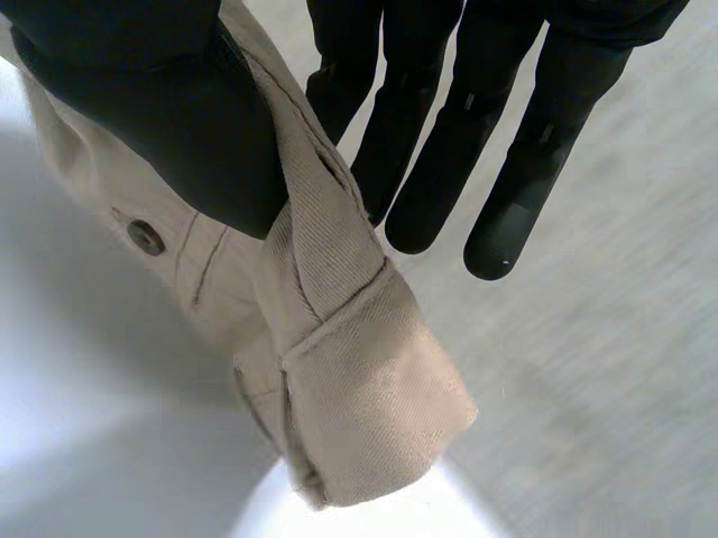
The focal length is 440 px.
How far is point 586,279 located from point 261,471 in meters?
0.418

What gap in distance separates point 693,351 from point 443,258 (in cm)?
29.2

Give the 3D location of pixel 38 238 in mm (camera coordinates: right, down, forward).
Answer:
(-216, -19, 299)

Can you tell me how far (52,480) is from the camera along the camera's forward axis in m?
0.194

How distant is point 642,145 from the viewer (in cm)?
50.3

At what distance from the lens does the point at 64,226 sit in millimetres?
326

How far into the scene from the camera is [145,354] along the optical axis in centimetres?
29.3

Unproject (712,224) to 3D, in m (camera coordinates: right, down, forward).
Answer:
(0.392, -0.045, 0.479)

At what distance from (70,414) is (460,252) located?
44.9cm

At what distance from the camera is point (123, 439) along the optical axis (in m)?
0.235

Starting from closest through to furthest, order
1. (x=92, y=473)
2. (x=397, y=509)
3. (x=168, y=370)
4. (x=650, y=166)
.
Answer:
(x=92, y=473), (x=168, y=370), (x=397, y=509), (x=650, y=166)

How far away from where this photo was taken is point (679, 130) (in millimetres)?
492

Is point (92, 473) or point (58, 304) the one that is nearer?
point (92, 473)

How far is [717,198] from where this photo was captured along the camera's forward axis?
0.479 m

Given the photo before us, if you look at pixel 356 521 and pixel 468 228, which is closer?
pixel 356 521

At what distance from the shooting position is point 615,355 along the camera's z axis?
503mm

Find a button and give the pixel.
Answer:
(144,235)

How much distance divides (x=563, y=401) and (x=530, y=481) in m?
0.105
